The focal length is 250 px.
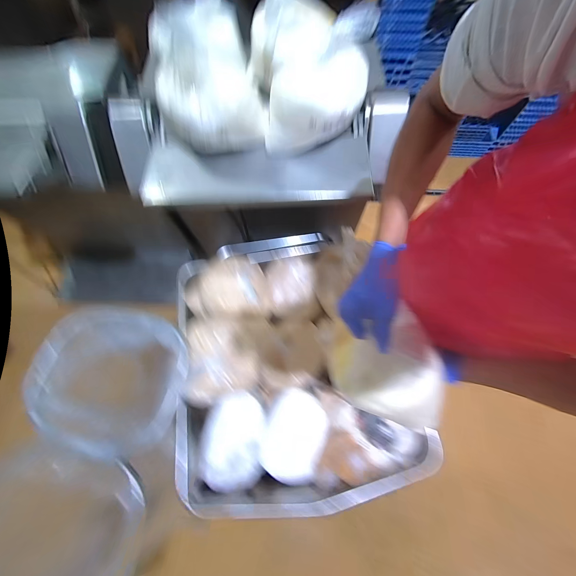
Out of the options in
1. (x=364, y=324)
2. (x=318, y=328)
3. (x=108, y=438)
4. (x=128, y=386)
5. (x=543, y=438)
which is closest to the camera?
(x=364, y=324)

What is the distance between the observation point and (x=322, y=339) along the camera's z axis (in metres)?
0.826

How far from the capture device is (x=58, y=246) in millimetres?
1675

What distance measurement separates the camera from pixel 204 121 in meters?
0.597

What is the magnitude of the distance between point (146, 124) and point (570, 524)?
9.472ft

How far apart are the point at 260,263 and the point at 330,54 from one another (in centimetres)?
56.2

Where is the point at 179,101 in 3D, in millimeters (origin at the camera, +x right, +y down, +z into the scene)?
(-253, -433, 573)

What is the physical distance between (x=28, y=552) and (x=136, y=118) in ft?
3.757

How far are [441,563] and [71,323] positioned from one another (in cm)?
197.4

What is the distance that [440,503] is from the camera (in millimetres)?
1515

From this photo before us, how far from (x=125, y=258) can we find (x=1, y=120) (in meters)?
0.776

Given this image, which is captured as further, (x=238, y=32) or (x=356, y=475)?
(x=238, y=32)

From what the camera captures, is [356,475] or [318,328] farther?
[318,328]

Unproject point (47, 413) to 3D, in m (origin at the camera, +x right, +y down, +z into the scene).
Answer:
(-0.538, 0.281, 0.552)

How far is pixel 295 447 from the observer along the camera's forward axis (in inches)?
29.44

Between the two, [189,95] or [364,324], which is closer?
[364,324]

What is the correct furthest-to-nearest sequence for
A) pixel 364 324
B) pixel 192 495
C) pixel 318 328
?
pixel 318 328 > pixel 192 495 > pixel 364 324

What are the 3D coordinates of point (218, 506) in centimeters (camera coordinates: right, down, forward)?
(-16.4, 52.0, 58.6)

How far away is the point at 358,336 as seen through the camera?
362 mm

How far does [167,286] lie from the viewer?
4.552ft

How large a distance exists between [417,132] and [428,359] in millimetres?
347

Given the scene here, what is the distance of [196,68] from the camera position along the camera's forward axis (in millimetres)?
540

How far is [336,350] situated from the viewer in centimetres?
47.4
